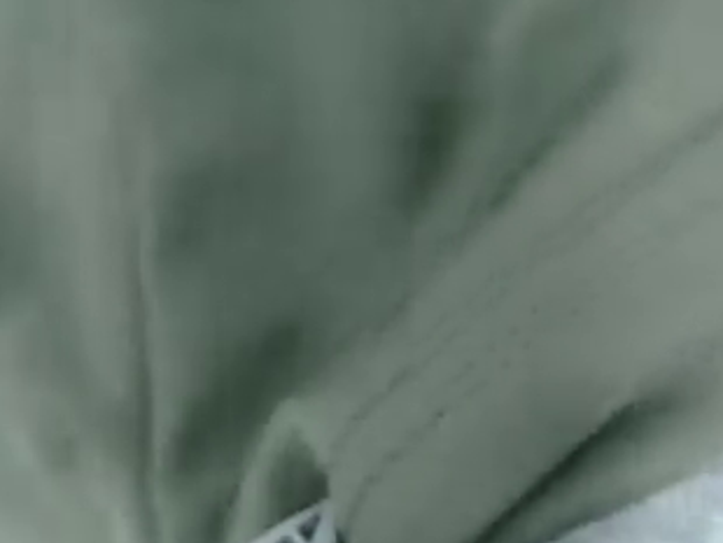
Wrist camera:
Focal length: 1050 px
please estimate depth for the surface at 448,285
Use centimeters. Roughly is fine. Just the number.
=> 13
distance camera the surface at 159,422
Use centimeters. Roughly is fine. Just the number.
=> 15
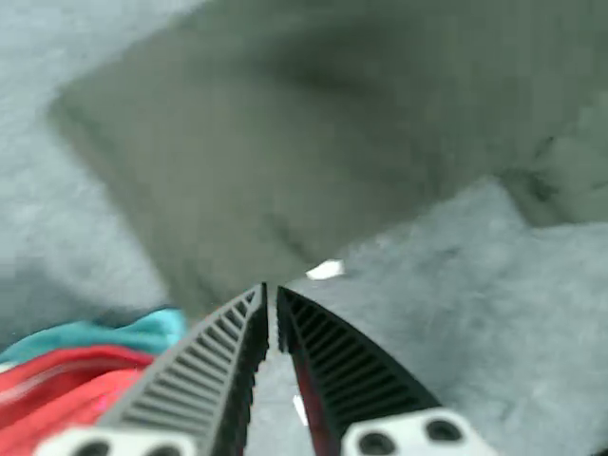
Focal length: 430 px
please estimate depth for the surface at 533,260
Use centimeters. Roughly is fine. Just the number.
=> 24
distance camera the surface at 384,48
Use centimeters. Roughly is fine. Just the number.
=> 23
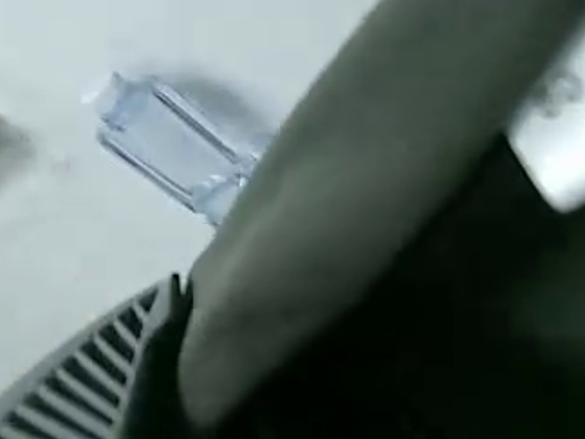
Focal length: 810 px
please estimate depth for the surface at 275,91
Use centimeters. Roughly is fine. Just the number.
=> 62
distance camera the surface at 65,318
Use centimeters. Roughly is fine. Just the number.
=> 84
